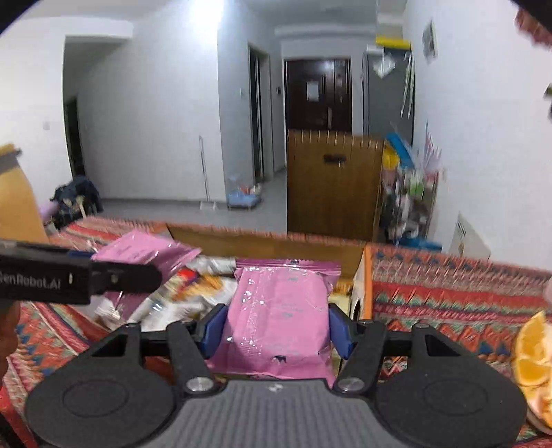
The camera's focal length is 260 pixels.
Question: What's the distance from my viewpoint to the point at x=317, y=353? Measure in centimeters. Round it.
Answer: about 11 cm

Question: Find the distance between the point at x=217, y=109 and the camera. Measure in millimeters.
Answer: about 2332 mm

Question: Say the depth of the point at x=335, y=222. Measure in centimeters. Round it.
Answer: about 104 cm

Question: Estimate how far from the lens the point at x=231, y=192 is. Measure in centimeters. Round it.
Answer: about 287 cm

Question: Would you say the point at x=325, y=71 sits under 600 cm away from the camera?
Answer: yes

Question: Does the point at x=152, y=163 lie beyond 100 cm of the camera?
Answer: yes

